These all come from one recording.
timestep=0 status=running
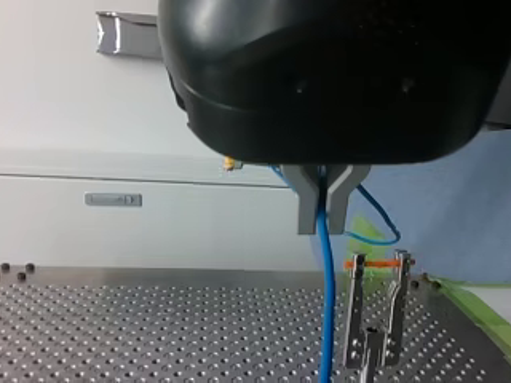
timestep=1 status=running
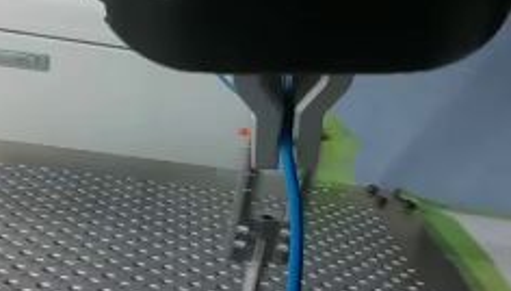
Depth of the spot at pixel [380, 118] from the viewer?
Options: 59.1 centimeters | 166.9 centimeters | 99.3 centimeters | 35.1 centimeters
99.3 centimeters
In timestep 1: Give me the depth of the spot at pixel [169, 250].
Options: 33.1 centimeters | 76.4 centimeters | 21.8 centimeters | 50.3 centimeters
50.3 centimeters
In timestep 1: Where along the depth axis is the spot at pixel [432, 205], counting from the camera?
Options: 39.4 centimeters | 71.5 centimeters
71.5 centimeters
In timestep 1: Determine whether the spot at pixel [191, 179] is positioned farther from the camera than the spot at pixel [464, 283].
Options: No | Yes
Yes
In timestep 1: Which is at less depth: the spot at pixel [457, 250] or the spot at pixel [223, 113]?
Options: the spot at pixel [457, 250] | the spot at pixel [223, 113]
the spot at pixel [457, 250]
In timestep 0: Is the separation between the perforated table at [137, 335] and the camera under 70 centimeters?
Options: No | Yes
Yes
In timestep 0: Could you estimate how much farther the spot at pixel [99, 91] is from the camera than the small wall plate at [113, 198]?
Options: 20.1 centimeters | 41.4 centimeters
20.1 centimeters
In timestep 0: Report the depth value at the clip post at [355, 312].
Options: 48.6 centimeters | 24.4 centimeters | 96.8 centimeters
24.4 centimeters
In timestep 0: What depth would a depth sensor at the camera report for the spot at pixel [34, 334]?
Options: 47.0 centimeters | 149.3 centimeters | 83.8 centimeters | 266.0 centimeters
47.0 centimeters
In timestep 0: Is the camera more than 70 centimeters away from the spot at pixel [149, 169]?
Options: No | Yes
Yes
